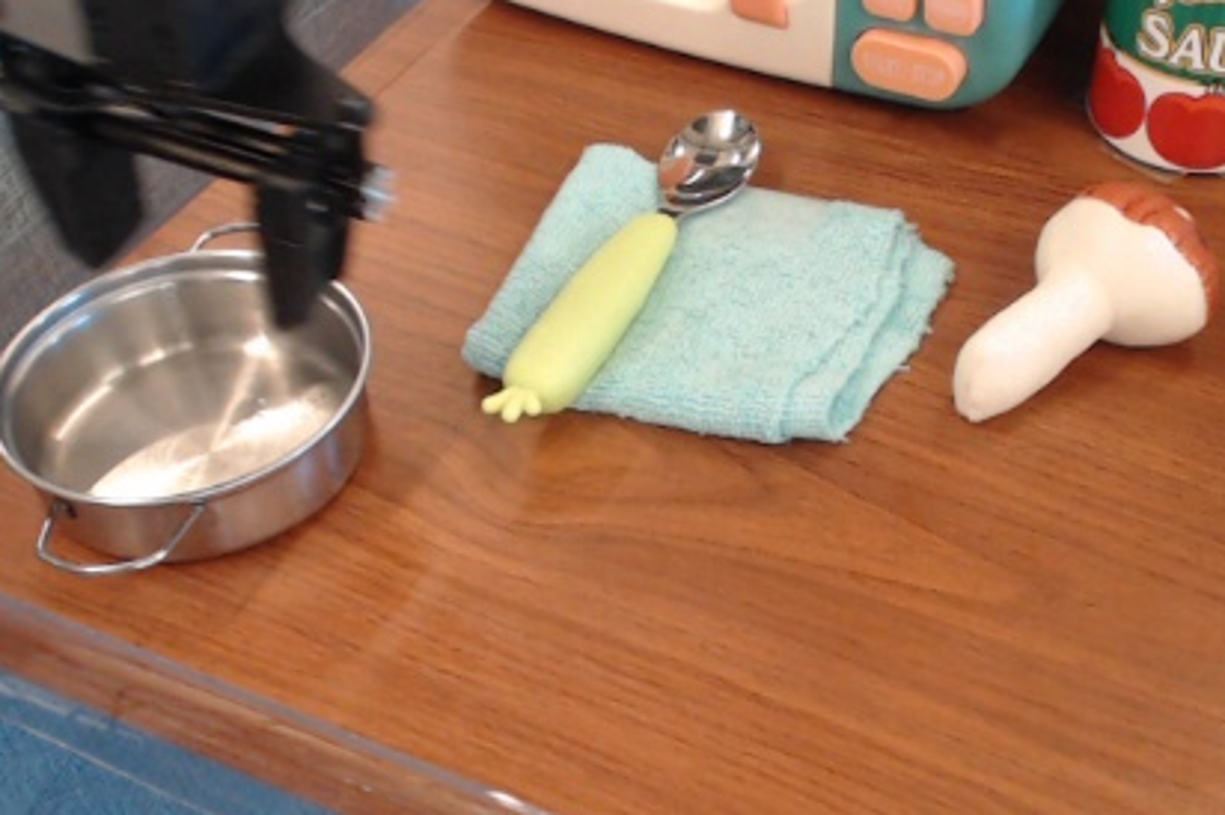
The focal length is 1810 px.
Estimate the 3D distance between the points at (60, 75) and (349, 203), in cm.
7.7
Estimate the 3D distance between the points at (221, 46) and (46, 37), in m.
0.044
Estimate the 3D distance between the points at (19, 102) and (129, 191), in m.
0.045
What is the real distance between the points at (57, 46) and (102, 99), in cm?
1.9
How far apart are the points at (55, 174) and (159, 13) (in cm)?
6.5
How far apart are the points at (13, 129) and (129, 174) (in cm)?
3.7
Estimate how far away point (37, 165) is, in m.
0.438
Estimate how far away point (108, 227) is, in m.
0.463
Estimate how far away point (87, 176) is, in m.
0.448
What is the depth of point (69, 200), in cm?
44.4
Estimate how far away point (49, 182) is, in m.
0.441
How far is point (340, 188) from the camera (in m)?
0.425
